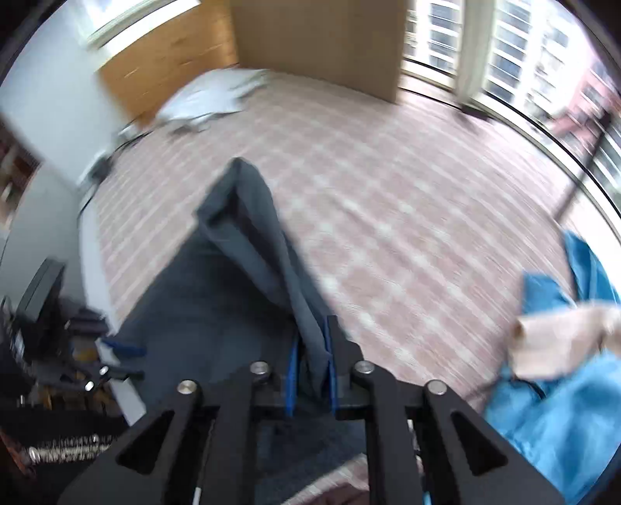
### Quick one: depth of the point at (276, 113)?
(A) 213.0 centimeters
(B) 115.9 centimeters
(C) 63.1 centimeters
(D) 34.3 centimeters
D

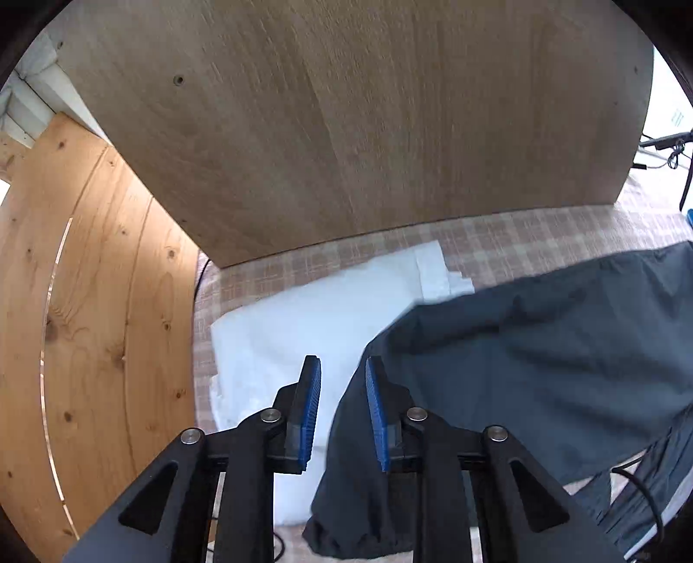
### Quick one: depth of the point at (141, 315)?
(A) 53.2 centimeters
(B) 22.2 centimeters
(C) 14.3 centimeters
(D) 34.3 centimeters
B

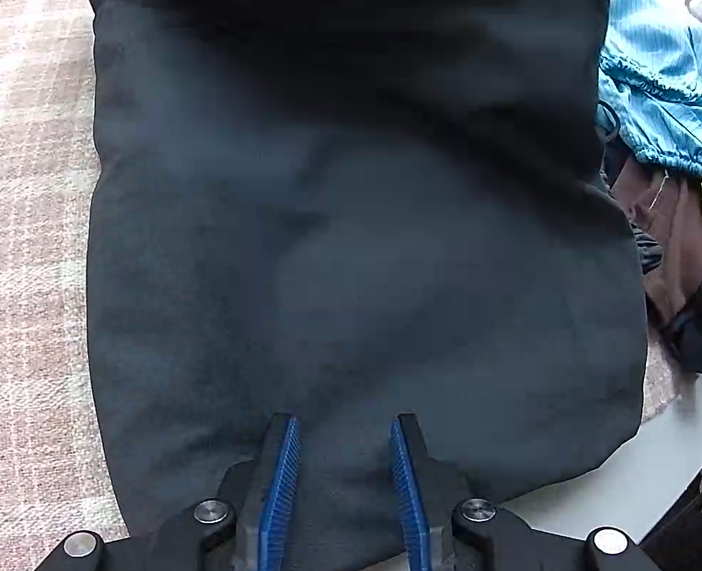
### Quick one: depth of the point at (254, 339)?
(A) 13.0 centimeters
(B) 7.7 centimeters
A

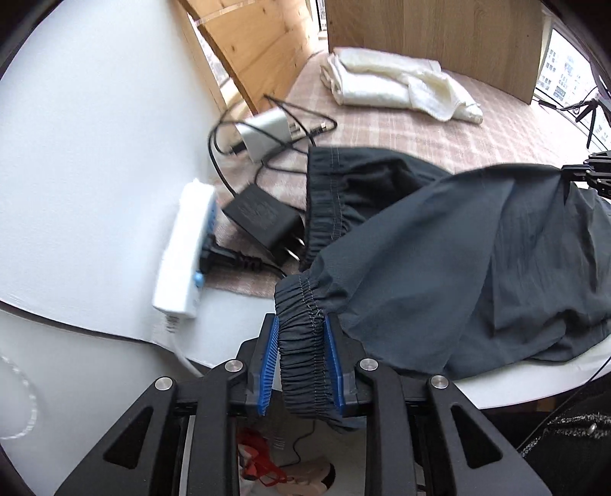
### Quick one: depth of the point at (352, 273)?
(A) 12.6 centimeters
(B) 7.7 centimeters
A

